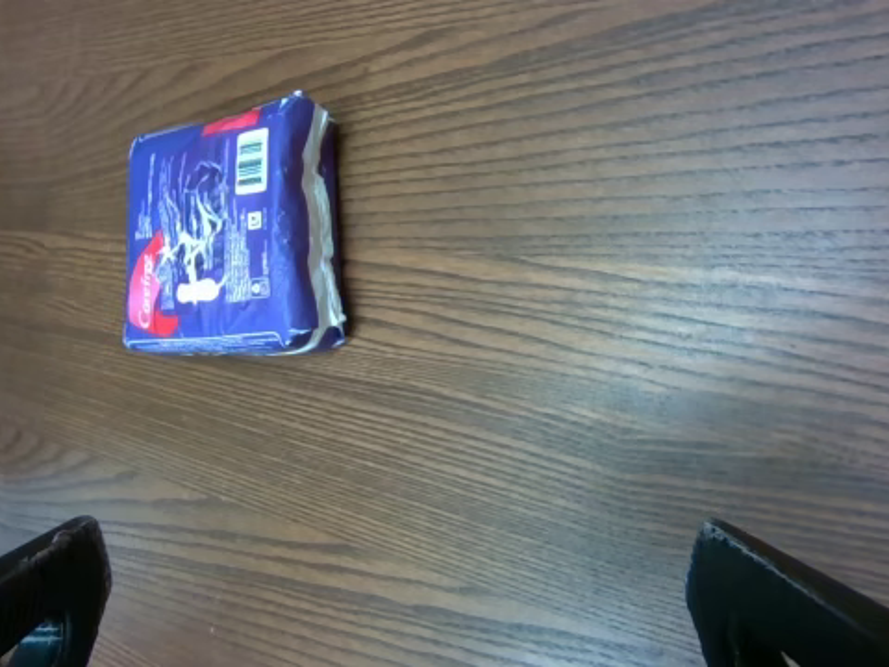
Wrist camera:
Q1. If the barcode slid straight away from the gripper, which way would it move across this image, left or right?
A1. Left

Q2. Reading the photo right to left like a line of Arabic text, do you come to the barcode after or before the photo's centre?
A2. After

